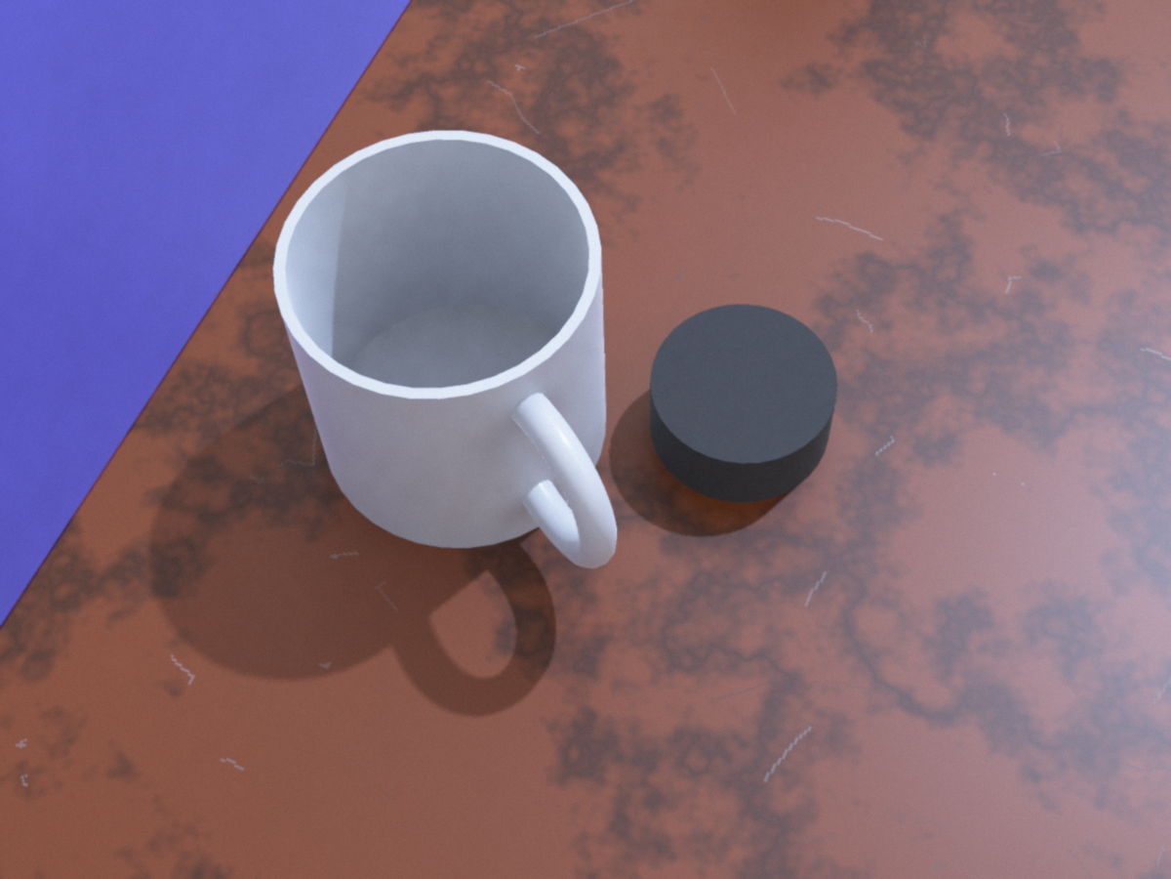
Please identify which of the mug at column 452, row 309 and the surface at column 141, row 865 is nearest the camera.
The surface at column 141, row 865
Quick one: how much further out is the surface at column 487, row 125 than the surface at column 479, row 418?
14 cm
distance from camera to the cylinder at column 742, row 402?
50 cm
